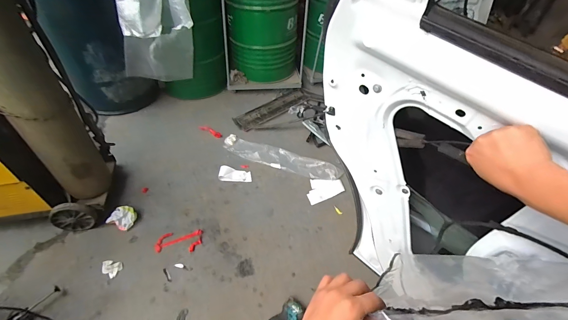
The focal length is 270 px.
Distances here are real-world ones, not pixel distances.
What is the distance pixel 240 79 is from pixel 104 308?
177.1cm

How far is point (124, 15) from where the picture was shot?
1.596 meters

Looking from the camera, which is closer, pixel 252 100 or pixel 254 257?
pixel 254 257

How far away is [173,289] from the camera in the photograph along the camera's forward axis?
1232 millimetres

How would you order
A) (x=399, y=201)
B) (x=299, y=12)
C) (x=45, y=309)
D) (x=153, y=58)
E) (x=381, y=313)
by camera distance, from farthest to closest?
(x=299, y=12) → (x=153, y=58) → (x=45, y=309) → (x=399, y=201) → (x=381, y=313)

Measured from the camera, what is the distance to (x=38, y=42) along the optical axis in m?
1.064

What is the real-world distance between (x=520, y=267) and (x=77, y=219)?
172.7 centimetres

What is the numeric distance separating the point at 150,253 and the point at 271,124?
3.816 feet

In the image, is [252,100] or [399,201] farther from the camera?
[252,100]

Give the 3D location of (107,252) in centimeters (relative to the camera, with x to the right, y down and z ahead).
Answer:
(-86.2, 44.8, 131.9)

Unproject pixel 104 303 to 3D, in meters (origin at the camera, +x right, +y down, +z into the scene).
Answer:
(-0.791, 0.631, 1.192)

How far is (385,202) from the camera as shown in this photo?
660 mm

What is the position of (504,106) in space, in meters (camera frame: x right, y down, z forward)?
(0.307, -0.074, 0.377)

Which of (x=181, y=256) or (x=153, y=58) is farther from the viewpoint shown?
(x=153, y=58)

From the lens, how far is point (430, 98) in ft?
1.487

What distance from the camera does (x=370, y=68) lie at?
19.59 inches

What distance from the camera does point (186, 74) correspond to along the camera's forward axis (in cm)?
201.8

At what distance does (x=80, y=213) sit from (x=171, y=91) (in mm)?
1090

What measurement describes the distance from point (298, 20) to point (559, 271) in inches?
84.10

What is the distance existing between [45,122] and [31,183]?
34.8 cm

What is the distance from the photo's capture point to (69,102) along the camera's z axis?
3.868 feet

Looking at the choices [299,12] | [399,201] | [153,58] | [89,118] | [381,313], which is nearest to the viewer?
[381,313]

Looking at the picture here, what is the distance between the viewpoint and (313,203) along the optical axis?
1.639 meters
